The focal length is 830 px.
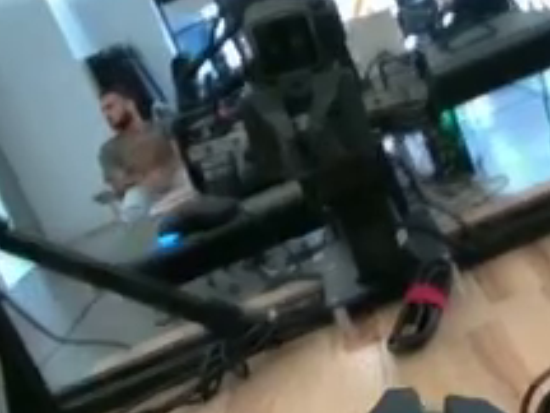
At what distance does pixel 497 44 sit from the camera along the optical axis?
1052 millimetres

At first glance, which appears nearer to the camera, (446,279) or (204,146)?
(204,146)

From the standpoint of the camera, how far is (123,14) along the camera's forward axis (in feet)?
19.68

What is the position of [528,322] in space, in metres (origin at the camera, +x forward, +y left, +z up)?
(0.581, -0.185, -0.084)

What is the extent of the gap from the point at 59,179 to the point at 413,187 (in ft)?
18.09

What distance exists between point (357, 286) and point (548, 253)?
0.574 ft

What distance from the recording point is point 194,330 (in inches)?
33.16

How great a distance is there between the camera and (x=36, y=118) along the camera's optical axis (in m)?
5.98

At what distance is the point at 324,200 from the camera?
737 millimetres

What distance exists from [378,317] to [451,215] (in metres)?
0.14

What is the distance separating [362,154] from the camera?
687mm

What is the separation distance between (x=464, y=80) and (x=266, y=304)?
16.49 inches

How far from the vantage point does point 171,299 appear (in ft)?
2.52

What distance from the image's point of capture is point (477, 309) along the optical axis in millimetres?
642

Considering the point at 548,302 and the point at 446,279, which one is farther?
the point at 446,279

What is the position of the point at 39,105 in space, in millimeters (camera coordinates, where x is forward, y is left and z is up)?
(5967, 1601, 678)

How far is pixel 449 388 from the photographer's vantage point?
0.54m

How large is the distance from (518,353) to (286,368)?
0.22 meters

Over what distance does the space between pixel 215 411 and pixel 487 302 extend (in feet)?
0.78

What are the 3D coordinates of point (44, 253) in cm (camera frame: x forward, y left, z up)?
(76.1, 20.3, -4.4)
